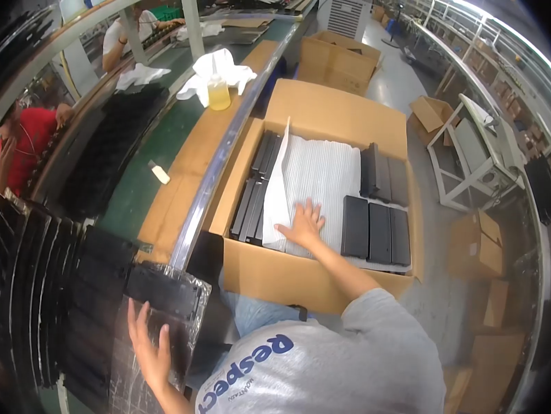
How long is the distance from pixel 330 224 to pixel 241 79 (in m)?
0.530

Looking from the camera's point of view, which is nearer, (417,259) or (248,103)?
(417,259)

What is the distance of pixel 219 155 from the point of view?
1.665 ft

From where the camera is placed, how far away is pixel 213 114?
0.572m

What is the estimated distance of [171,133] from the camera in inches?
21.26

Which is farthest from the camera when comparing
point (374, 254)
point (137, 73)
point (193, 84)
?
point (137, 73)

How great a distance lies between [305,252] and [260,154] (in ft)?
1.088

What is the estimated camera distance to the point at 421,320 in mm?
1062

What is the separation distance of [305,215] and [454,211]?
1565 millimetres

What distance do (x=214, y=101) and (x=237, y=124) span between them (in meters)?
0.108

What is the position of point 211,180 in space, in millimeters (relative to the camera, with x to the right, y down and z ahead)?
(-150, -63, 477)

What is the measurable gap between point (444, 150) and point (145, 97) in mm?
2354

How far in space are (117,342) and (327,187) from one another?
67.7 cm

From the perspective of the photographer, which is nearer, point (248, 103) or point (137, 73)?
point (248, 103)

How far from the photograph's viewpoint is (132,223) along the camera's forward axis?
16.52 inches

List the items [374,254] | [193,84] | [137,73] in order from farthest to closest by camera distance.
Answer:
1. [137,73]
2. [193,84]
3. [374,254]

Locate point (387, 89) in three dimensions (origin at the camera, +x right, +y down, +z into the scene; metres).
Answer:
(1.364, -1.425, 2.004)

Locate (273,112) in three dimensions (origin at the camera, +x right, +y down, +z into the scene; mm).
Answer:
(-4, -317, 664)

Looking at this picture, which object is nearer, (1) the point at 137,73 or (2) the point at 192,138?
(2) the point at 192,138

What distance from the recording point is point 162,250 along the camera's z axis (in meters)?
0.403

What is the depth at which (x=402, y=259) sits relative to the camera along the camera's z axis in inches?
20.10

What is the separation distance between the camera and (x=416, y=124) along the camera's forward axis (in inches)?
63.65

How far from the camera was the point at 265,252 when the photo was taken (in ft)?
1.676
